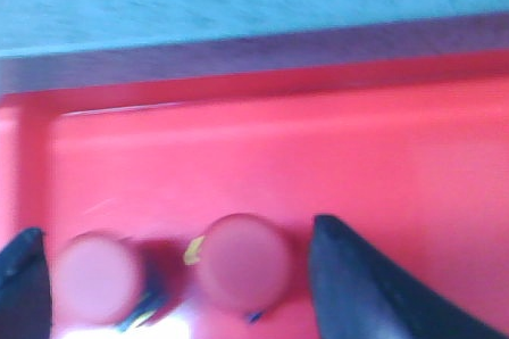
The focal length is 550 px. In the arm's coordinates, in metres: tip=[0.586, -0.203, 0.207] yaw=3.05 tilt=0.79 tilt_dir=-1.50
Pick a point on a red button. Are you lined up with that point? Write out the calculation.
Red button: at (245, 253)
Going straight down, the gripper lands at: (228, 307)
Offset right in the image ≈ 0.008 m
Offset up in the image ≈ 0.019 m
Image right, in the arm's axes = (cos(yaw), sin(yaw)) = (cos(3.05), sin(3.05)) = (-0.996, 0.091)
Image up, in the arm's axes = (-sin(yaw), cos(yaw)) = (-0.091, -0.996)
Move = offset right × image right + offset up × image up = 0.008 × (-0.996, 0.091) + 0.019 × (-0.091, -0.996) = (-0.010, -0.018) m
Goal = tip + move = (0.586, -0.203) + (-0.010, -0.018) = (0.576, -0.221) m
Length of the move = √((-0.010)² + (-0.018)²) = 0.021 m
Lined up (within 0.02 m)? 0.021 ≥ 0.02, so no
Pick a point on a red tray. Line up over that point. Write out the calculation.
Red tray: at (419, 148)
Going straight down, the gripper lands at: (228, 307)
Offset right in the image ≈ 0.099 m
Offset up in the image ≈ 0.081 m
Image right, in the arm's axes = (cos(yaw), sin(yaw)) = (cos(3.05), sin(3.05)) = (-0.996, 0.091)
Image up, in the arm's axes = (-sin(yaw), cos(yaw)) = (-0.091, -0.996)
Move = offset right × image right + offset up × image up = 0.099 × (-0.996, 0.091) + 0.081 × (-0.091, -0.996) = (-0.106, -0.072) m
Goal = tip + move = (0.586, -0.203) + (-0.106, -0.072) = (0.480, -0.275) m
Length of the move = √((-0.106)² + (-0.072)²) = 0.128 m
Lined up to begin with (within 0.02 m)? 0.128 ≥ 0.02, so no
